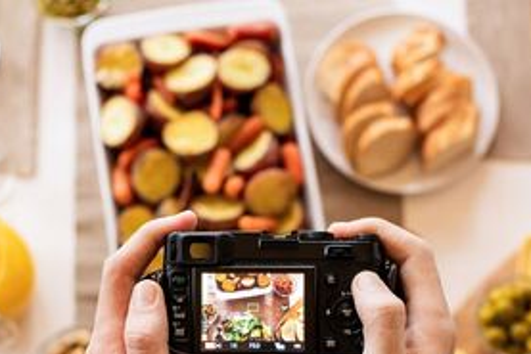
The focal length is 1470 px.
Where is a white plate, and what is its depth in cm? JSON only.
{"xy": [384, 46], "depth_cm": 150.9}
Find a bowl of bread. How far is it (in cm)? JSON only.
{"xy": [401, 102], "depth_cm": 149.5}
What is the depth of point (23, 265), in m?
1.469
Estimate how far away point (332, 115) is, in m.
1.498
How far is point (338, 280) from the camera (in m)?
1.127
